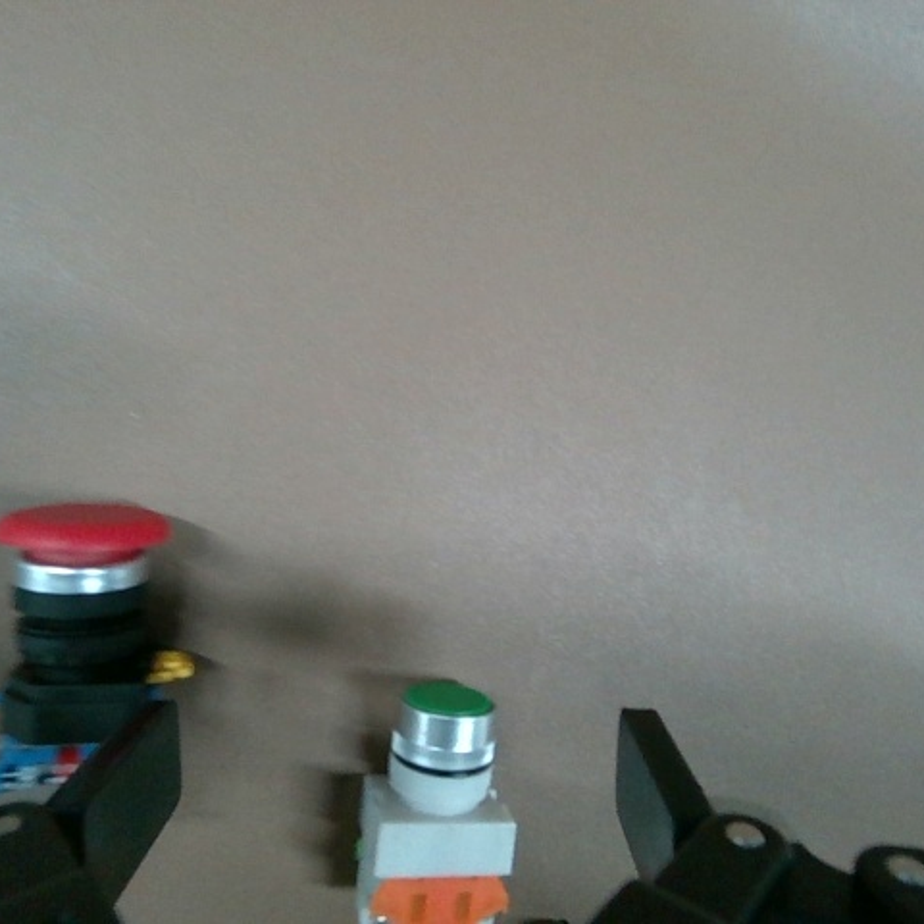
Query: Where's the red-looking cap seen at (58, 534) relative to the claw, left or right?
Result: left
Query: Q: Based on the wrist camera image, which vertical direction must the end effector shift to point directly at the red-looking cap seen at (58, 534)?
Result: up
